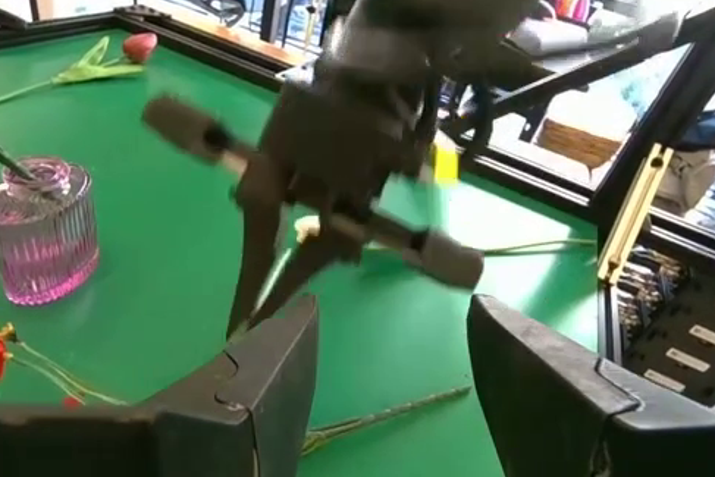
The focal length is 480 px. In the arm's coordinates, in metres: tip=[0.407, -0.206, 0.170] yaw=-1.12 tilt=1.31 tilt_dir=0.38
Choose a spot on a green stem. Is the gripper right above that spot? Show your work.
Green stem: pixel (326, 433)
Going straight down, the gripper lands: below the picture
Error right in the picture ≈ 0.031 m
Error up in the picture ≈ 0.080 m
Picture right, in the arm's axes = (cos(yaw), sin(yaw)) = (cos(-1.12), sin(-1.12)) = (0.436, -0.900)
Picture up, in the arm's axes = (-sin(yaw), cos(yaw)) = (0.900, 0.436)
Move = error right × picture right + error up × picture up = 0.031 × (0.436, -0.900) + 0.080 × (0.900, 0.436) = (0.086, 0.007) m
Target = tip + move = (0.407, -0.206) + (0.086, 0.007) = (0.493, -0.199) m
Length of the move = √(0.086² + 0.007²) = 0.086 m
Lined up (within 0.02 m)? 0.086 ≥ 0.02, so no
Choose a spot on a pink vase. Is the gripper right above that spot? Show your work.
Pink vase: pixel (40, 210)
Going straight down, the gripper lands: below the picture
Error right in the picture ≈ -0.158 m
Error up in the picture ≈ 0.153 m
Picture right, in the arm's axes = (cos(yaw), sin(yaw)) = (cos(-1.12), sin(-1.12)) = (0.436, -0.900)
Picture up, in the arm's axes = (-sin(yaw), cos(yaw)) = (0.900, 0.436)
Move = error right × picture right + error up × picture up = -0.158 × (0.436, -0.900) + 0.153 × (0.900, 0.436) = (0.069, 0.209) m
Target = tip + move = (0.407, -0.206) + (0.069, 0.209) = (0.476, 0.003) m
Length of the move = √(0.069² + 0.209²) = 0.220 m
Lined up (within 0.02 m)? 0.220 ≥ 0.02, so no
